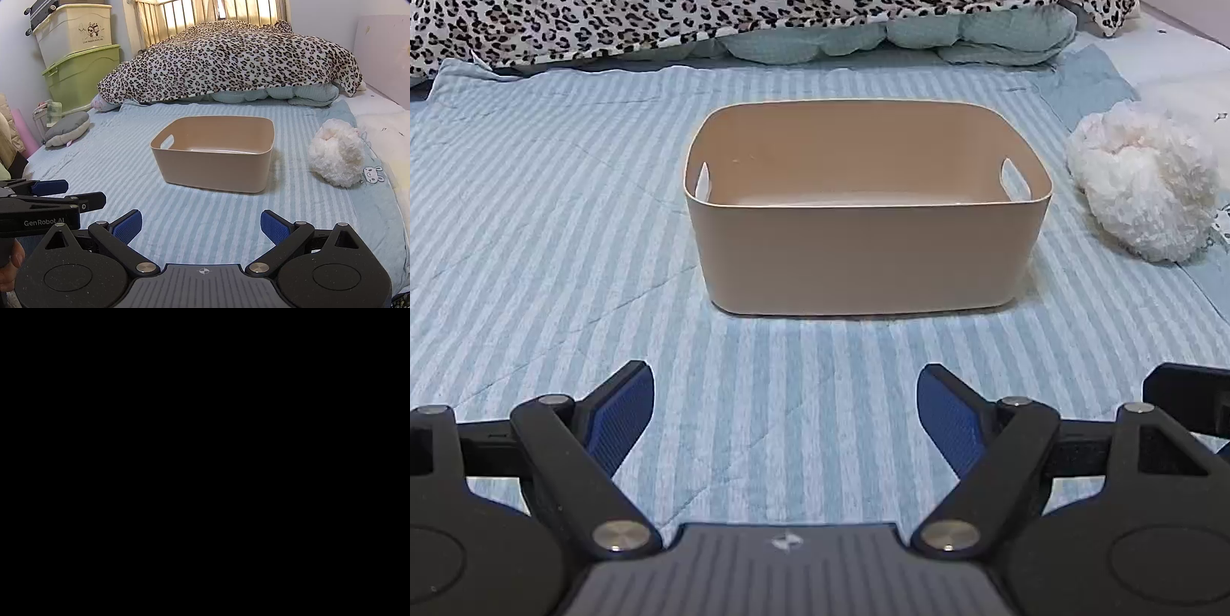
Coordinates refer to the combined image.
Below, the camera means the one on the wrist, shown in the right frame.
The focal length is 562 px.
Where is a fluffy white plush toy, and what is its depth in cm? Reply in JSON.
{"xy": [1143, 179], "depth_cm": 50.2}
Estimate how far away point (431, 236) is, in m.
0.541
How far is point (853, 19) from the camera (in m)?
0.912
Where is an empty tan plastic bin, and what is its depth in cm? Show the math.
Position in the image: (865, 242)
Opposite edges: (688, 211), (1049, 204)
Apparent size = √((1049 - 688)² + (211 - 204)²) = 361 px
Physical size ≈ 27.4 cm
Depth = focal length × physical size / apparent size = 562 × 27.4 / 361 = 42.7 cm
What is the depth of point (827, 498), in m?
0.339
